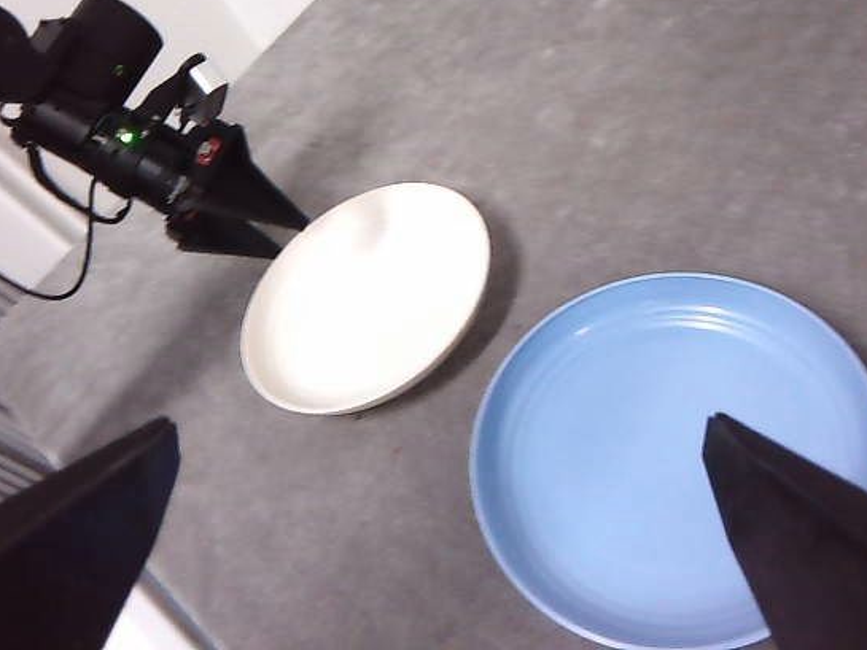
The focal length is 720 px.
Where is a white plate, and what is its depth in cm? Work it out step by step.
Location: (368, 294)
Opposite edges: (267, 400), (468, 200)
Span in the image = sqrt((468 - 267)**2 + (400 - 200)**2) = 284 px
Physical span ~ 19.8 cm
Depth = focal length * physical span / span in the image = 720 * 19.8 / 284 = 50.2 cm
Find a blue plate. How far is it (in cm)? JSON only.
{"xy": [683, 450], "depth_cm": 36.8}
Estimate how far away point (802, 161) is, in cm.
44.8
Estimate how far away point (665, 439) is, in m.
0.375
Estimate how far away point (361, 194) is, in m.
0.581
